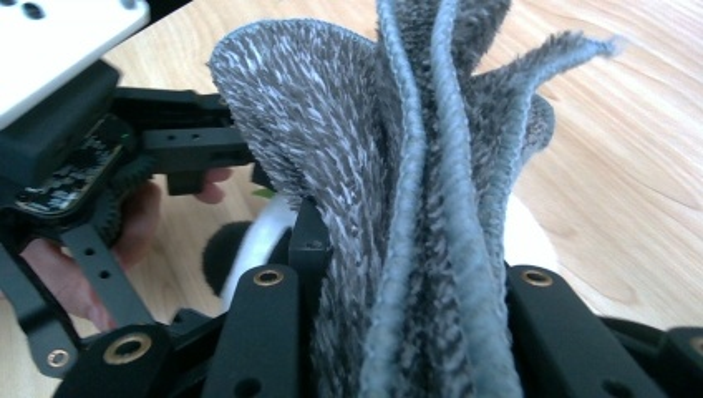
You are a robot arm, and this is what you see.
Q: What's the distance from my viewpoint to the point at column 236, row 189? Use a full sentence.
A: The picture puts the point at column 236, row 189 at a depth of 25.6 centimetres.
Q: Which of the point at column 47, row 186 and the point at column 513, row 300 is at the front, depth-wise? Use a full sentence.
A: Of the point at column 47, row 186 and the point at column 513, row 300, the shallower in depth is the point at column 513, row 300.
Q: For this image, is the point at column 620, row 110 less than 60 centimetres away from the camera?
A: yep
Q: What depth would a depth sensor at the camera report for the point at column 164, row 299? Use a full sentence.
A: Seen from the camera, the point at column 164, row 299 lies at a depth of 23.2 centimetres.
